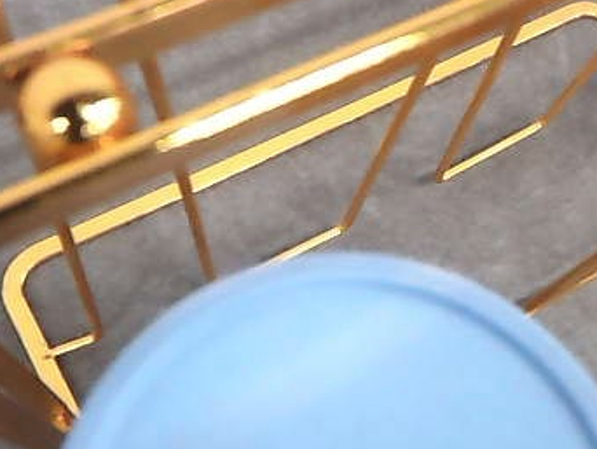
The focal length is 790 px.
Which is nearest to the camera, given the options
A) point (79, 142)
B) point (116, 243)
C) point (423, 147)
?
point (79, 142)

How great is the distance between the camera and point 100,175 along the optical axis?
7.3 cm

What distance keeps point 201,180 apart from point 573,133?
128mm

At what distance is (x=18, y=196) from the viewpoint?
71 mm

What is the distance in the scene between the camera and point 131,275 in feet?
0.793

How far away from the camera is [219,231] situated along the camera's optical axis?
24.9cm

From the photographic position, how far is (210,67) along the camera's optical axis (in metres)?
0.274

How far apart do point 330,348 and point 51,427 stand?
0.081 meters

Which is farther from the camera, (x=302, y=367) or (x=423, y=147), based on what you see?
(x=423, y=147)

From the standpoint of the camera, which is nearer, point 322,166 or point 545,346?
point 545,346

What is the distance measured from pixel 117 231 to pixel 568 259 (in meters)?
0.144

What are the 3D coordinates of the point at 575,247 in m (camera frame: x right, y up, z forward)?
(0.090, -0.007, 0.257)

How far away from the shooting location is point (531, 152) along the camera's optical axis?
0.270m

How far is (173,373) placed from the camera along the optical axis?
7.9 cm

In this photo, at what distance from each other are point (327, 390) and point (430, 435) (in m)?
0.011

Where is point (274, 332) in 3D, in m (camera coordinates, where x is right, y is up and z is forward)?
(-0.002, -0.011, 0.081)

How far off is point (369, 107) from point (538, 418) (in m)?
0.200

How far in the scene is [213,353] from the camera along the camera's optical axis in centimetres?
8.0

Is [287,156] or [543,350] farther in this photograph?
[287,156]

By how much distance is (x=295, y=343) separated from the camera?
81 millimetres

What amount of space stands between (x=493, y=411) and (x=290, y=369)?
0.021 m

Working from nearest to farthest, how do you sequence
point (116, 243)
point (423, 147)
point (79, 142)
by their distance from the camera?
point (79, 142) → point (116, 243) → point (423, 147)

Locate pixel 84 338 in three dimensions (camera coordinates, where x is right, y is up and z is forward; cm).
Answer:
(-6.2, -3.3, 23.2)
